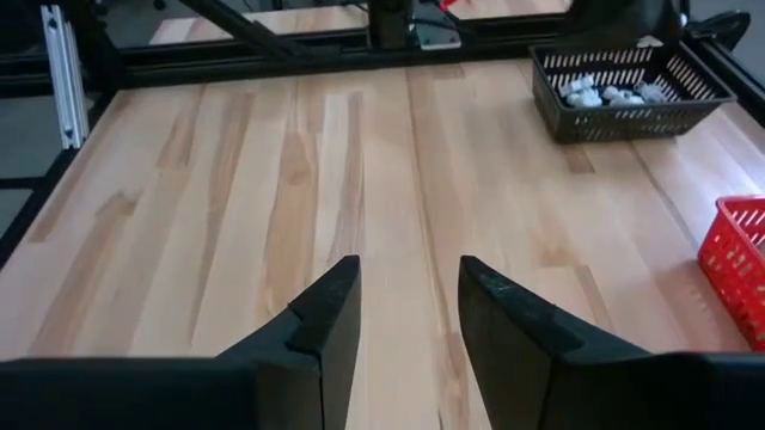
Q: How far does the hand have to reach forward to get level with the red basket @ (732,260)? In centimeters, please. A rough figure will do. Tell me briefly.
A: 14 centimeters or so.
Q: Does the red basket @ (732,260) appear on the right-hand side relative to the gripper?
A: Yes.
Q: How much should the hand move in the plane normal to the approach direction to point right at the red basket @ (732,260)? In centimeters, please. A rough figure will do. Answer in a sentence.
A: The gripper should go 23 centimeters to the right and 7 centimeters down.
